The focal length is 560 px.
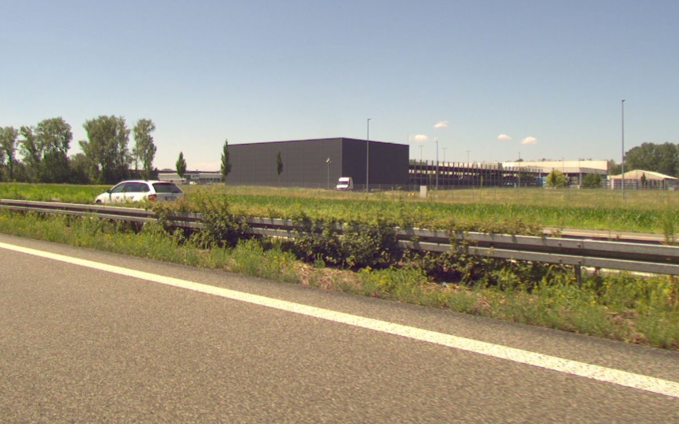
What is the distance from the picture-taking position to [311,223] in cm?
948

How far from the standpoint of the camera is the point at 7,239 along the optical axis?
1321 centimetres

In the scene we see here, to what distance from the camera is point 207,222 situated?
10739 millimetres

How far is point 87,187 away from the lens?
14.4 m

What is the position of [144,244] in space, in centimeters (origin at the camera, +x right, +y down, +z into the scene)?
(-392, 64, 1119)

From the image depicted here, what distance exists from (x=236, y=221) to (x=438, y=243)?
4.15 meters

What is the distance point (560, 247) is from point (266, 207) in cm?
580

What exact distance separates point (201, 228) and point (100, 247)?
2.10m

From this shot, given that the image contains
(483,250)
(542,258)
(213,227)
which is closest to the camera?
(542,258)

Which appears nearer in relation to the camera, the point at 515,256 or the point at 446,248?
the point at 515,256

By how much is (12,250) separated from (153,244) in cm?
307

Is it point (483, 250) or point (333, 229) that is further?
point (333, 229)

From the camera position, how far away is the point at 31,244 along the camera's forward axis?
39.2ft

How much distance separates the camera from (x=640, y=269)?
6484 mm

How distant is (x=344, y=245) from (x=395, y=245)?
825 millimetres

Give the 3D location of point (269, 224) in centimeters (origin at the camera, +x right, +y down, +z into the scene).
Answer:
(-126, 21, 1007)

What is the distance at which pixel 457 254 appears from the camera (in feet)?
25.9

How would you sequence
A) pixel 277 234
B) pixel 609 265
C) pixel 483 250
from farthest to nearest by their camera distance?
pixel 277 234 → pixel 483 250 → pixel 609 265

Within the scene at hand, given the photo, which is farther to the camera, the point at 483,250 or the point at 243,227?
the point at 243,227

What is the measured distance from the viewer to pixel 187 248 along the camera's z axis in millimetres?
11906

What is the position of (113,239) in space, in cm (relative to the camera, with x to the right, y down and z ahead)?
(-491, 57, 1202)

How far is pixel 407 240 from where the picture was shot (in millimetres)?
8366

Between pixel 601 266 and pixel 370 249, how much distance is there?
3.16 m
